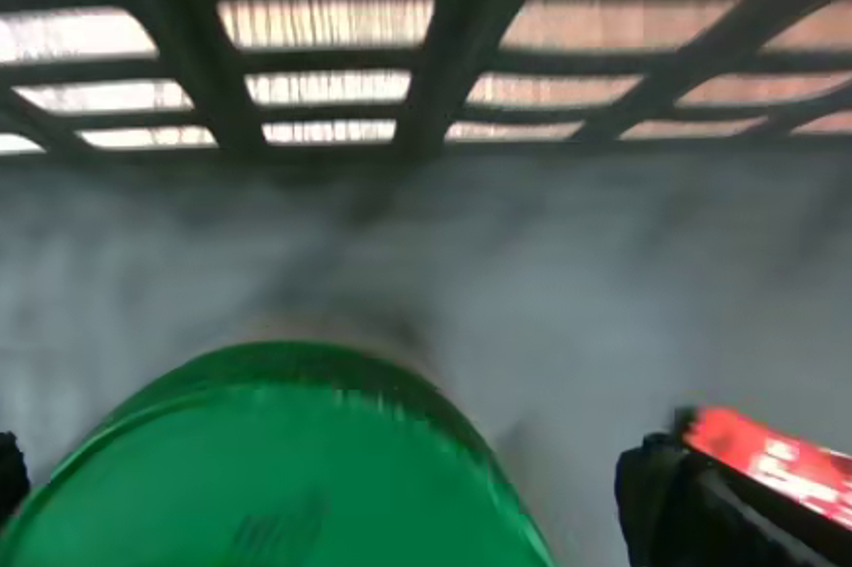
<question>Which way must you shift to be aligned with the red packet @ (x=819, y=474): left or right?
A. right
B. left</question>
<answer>A</answer>
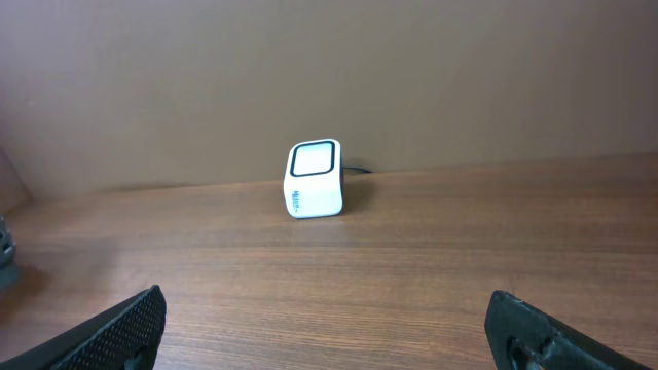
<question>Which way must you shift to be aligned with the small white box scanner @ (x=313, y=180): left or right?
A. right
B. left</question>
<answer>B</answer>
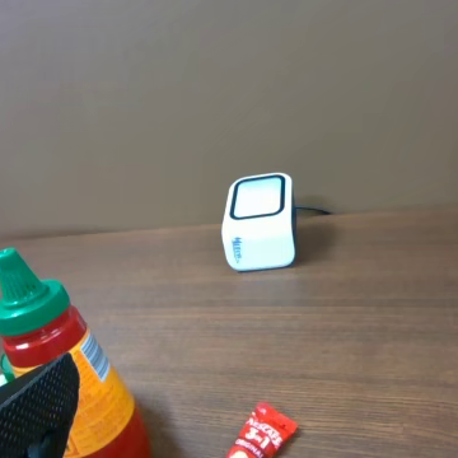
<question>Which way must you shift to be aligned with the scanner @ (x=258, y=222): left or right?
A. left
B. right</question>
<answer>A</answer>
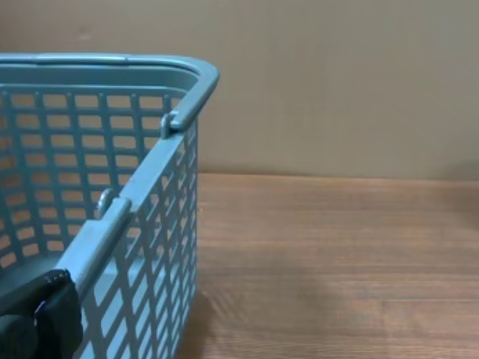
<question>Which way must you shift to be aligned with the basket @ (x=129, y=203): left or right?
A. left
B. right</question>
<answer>A</answer>
